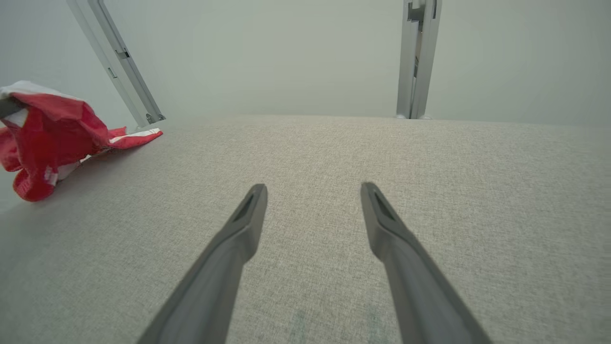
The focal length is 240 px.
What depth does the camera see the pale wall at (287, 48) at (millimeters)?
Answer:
659mm
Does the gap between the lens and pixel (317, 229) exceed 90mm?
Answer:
yes
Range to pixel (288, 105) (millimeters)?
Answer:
770mm
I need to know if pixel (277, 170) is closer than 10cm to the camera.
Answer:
no
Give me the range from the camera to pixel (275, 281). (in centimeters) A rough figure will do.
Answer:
18cm
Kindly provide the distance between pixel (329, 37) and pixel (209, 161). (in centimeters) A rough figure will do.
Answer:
47cm
